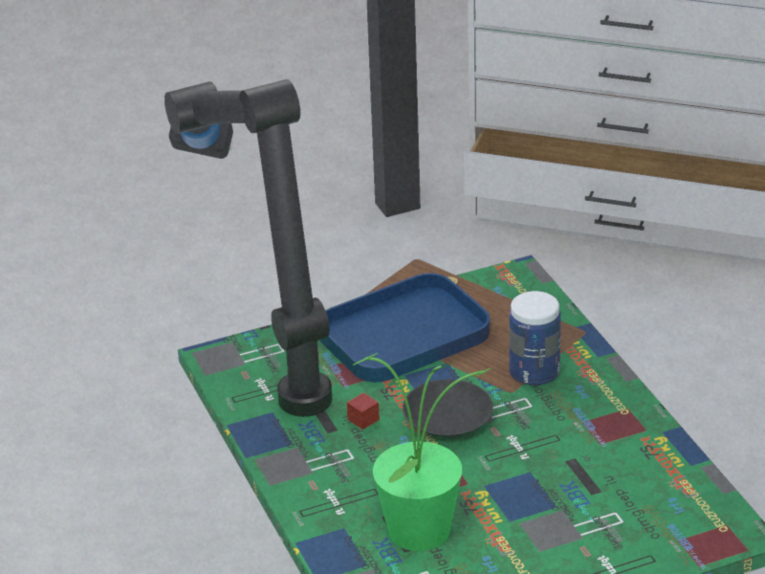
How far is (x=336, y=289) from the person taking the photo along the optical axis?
16.523 ft

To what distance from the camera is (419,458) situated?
3065 millimetres

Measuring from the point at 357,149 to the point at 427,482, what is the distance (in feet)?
8.501

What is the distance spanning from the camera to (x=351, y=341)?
3.536 metres

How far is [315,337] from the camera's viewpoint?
10.855 ft

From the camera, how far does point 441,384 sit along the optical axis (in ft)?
11.143

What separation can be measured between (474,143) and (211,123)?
188.7cm

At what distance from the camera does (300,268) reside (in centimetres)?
325.8

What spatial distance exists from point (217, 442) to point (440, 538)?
1535mm

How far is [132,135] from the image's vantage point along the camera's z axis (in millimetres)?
5660

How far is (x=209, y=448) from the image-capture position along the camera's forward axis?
14.959 ft

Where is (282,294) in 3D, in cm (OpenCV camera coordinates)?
(-15.5, 1.1, 328.2)

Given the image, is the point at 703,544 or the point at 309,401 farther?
the point at 309,401

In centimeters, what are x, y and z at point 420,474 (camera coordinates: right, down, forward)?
(5.5, 27.1, 307.1)

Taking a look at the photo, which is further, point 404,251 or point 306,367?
point 404,251

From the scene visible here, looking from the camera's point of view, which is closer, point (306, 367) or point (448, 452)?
point (448, 452)

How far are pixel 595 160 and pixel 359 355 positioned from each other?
1773 mm

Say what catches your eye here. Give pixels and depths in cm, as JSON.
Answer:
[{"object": "jar", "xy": [535, 339], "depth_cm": 336.4}, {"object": "cube", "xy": [362, 410], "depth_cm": 332.8}]
